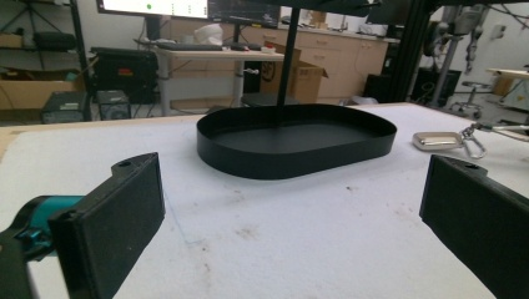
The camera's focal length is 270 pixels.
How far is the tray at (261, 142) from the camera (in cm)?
34.6
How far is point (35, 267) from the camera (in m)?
0.16
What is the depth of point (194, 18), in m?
1.66
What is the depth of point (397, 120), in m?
0.55
